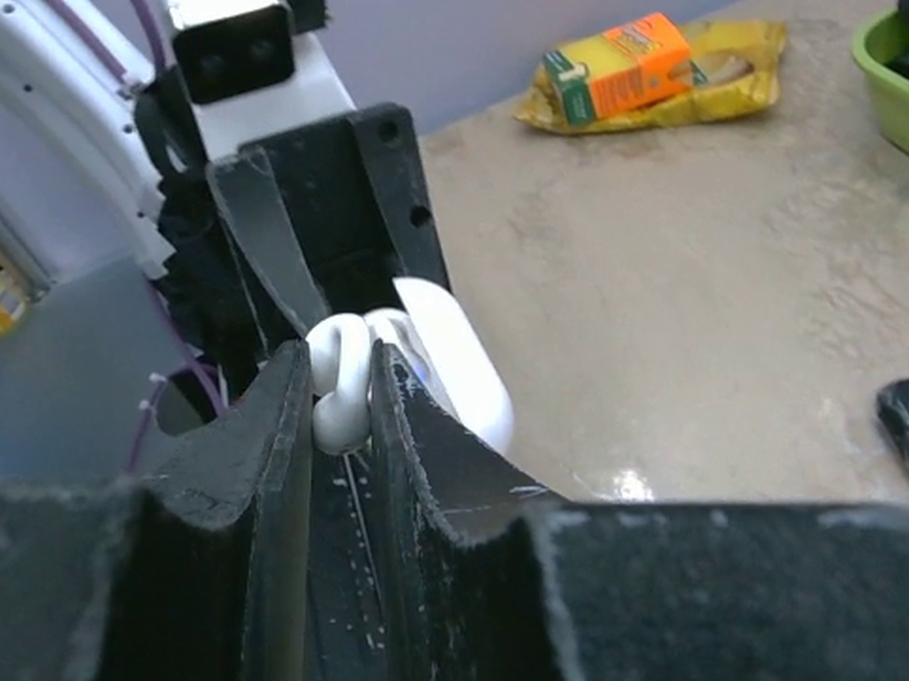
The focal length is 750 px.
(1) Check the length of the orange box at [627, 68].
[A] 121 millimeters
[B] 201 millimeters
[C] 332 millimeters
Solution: [A]
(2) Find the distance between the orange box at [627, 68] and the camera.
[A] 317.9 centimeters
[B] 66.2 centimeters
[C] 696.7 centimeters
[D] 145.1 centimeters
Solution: [B]
